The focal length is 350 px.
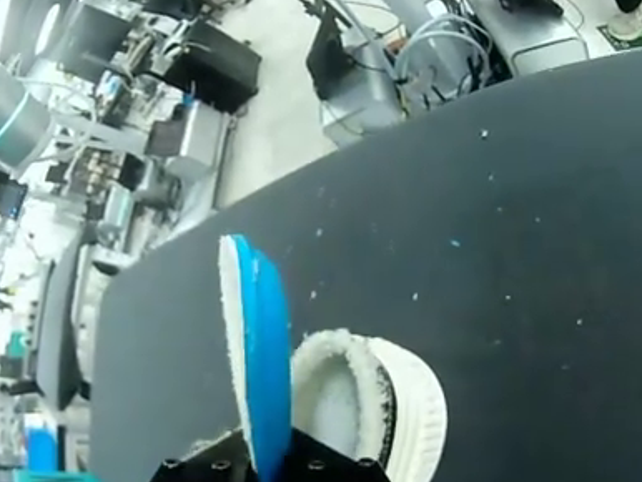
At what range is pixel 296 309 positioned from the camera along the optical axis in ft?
0.767

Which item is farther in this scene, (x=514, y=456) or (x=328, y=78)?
(x=328, y=78)

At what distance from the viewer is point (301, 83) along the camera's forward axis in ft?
5.732

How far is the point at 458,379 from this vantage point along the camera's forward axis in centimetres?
14.9

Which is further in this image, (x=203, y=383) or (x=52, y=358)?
(x=52, y=358)

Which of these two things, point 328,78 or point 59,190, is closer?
point 328,78

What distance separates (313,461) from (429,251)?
0.427 feet

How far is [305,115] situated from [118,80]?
135.2 centimetres

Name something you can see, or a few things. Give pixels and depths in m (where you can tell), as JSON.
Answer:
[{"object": "thin insole", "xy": [255, 348], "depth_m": 0.084}, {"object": "shoe", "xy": [391, 414]}]

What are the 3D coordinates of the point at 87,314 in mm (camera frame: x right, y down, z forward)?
(-820, 235, 1024)

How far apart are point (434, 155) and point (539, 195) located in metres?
0.069

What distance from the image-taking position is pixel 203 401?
0.271 m

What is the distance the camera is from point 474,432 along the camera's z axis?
13.3 cm

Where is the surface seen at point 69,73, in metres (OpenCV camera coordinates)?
(-1.585, -1.235, 1.726)

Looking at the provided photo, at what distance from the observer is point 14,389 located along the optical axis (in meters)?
2.984

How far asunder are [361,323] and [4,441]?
5.765 m

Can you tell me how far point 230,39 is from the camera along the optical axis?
80.09 inches

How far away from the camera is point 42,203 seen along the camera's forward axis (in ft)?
10.028
